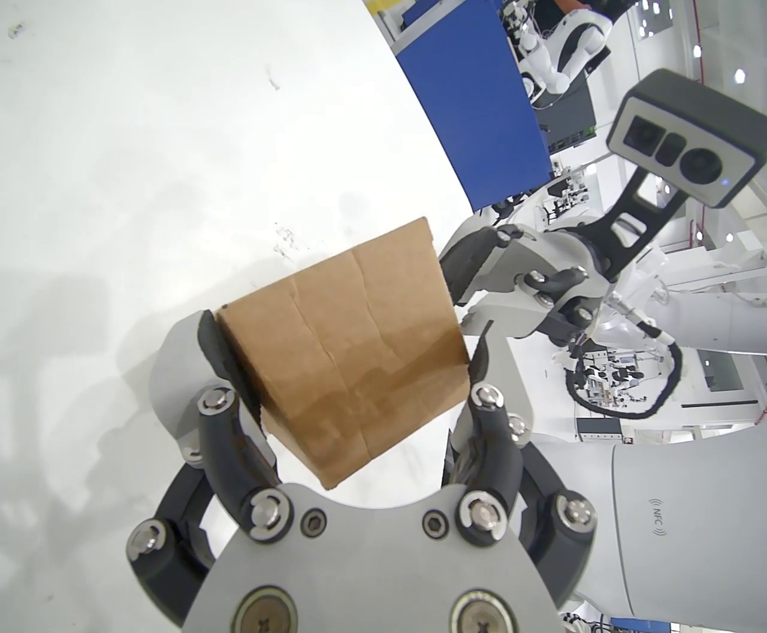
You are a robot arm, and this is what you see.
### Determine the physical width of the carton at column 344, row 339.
3.3 inches

